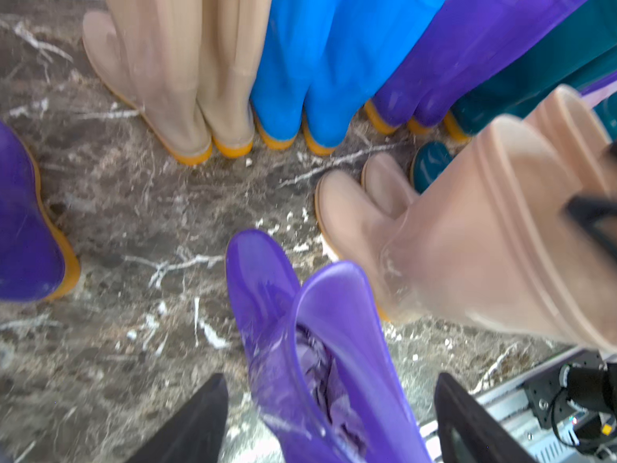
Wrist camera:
Question: From the fingertips, how far forward (along the gripper axis) is the upright purple boot located at [264, 286]?
Answer: 19.6 cm

Question: How far to the side of the end effector does the upright purple boot located at [264, 286] lie?
Answer: 7.9 cm to the left

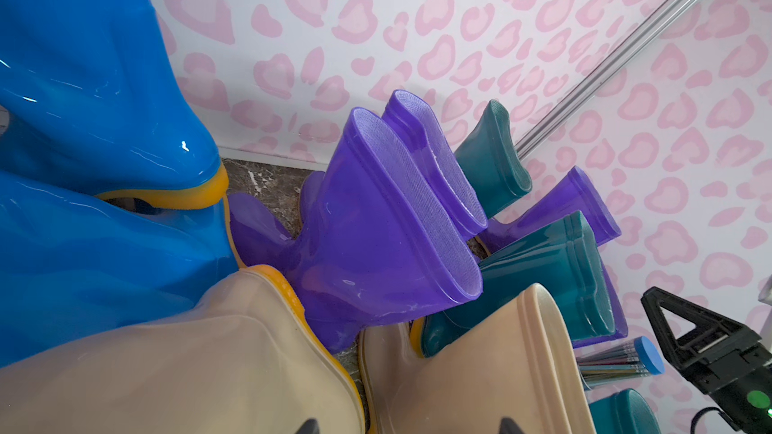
Question: From the fingertips, how far forward (along the gripper axis) is the standing beige boot located at [477, 391]?
Answer: 13.3 cm

Question: How far to the side of the end effector does the standing beige boot located at [477, 391] lie?
Answer: 6.3 cm to the right

